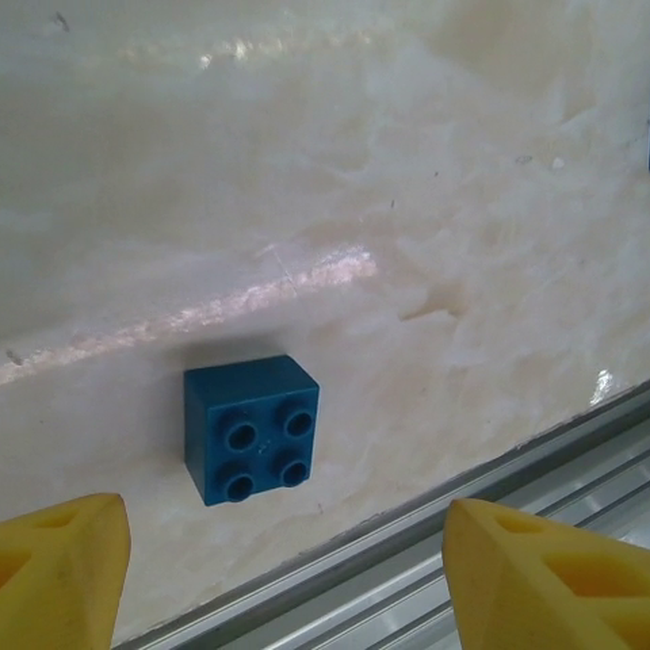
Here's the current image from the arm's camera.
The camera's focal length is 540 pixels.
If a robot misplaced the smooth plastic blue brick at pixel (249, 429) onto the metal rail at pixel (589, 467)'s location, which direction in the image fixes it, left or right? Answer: Left.
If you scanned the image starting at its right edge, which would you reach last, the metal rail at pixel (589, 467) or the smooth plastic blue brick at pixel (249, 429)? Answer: The smooth plastic blue brick.
